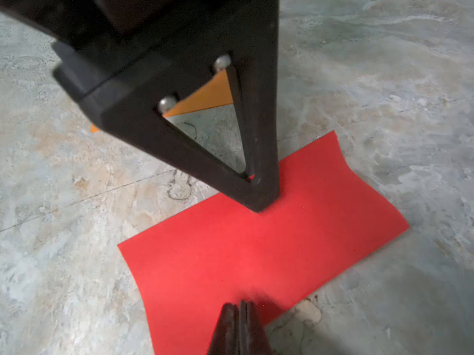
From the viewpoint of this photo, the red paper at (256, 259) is 11 centimeters away.
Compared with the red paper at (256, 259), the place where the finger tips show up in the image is lower.
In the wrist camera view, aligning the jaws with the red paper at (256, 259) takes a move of 1 centimeter to the right and 1 centimeter up.
